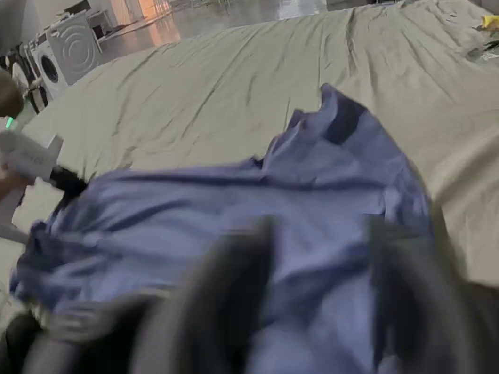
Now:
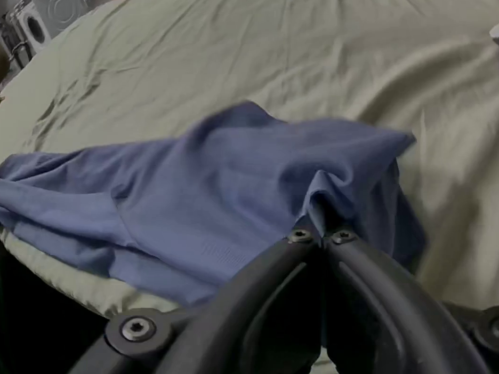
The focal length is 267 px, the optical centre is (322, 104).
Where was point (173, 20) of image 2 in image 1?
[200, 96]
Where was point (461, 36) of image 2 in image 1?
[493, 125]
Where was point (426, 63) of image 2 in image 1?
[465, 162]
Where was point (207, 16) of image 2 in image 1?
[237, 96]
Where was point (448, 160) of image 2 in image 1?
[492, 264]
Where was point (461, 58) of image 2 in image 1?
[495, 153]
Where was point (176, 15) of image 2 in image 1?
[203, 89]
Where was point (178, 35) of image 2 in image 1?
[209, 116]
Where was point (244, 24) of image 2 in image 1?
[278, 110]
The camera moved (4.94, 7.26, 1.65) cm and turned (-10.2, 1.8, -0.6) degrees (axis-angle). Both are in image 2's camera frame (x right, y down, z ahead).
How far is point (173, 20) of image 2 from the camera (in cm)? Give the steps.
In image 1: (200, 96)
Lens distortion: too large to triangulate
Depth by eye ~ 55.3 cm
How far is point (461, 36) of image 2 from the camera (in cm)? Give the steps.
In image 1: (493, 125)
Lens distortion: too large to triangulate
Depth by eye ~ 35.8 cm
